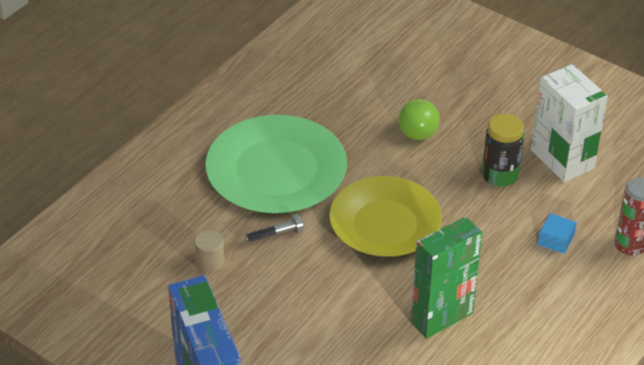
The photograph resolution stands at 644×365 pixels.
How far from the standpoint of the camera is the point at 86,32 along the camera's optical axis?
157.08 inches

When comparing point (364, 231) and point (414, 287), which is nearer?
point (414, 287)

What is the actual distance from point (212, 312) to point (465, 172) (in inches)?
25.80

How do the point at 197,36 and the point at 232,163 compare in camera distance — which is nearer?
the point at 232,163

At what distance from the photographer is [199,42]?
3964mm

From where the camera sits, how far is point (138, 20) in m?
4.03

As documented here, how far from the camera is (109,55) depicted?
12.869ft

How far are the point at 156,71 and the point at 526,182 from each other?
4.956 feet

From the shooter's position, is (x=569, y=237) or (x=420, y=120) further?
(x=420, y=120)

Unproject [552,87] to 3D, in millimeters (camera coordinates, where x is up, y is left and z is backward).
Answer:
(158, -381, -2534)

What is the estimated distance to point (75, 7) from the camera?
406.2 centimetres

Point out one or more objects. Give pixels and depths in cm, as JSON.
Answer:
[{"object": "box", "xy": [568, 122], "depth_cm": 253.0}, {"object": "plate", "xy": [384, 215], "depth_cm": 254.9}]

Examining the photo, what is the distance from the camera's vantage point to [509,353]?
234.6cm

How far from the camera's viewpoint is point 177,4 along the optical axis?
4.07m

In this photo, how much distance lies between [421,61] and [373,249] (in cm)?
50.0

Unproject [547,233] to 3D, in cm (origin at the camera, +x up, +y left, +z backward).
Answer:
(-8.3, -36.5, -248.2)

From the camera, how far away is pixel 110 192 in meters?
2.59

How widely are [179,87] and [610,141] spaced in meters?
1.45
